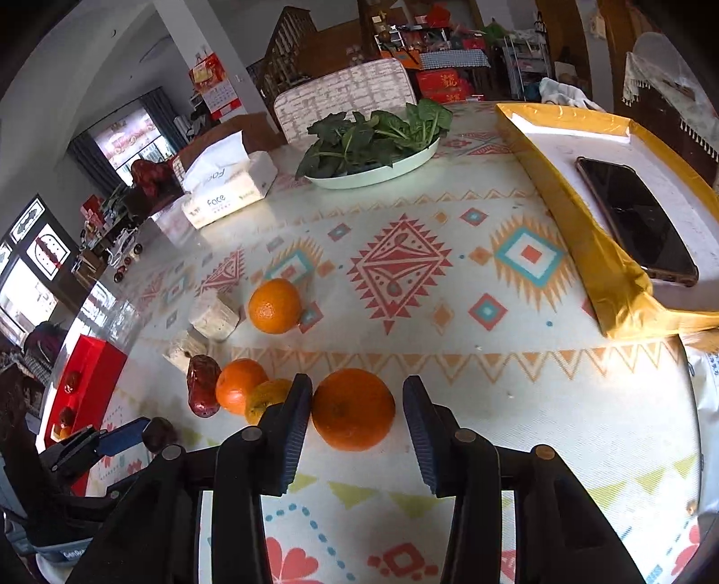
Input: Seen from the camera, which is farther off, the spot at <397, 438> or the spot at <471, 458>? Reply in plain English.
Output: Between the spot at <397, 438> and the spot at <471, 458>, the object deeper in the scene is the spot at <397, 438>.
Input: Is the gap between the camera and the spot at <259, 186> smaller than 700 millimetres?
Output: Yes
Input: What's the depth of the spot at <459, 97> in this frame? Reply in plain English.
Output: The distance between the lens and the spot at <459, 97> is 1461 millimetres.
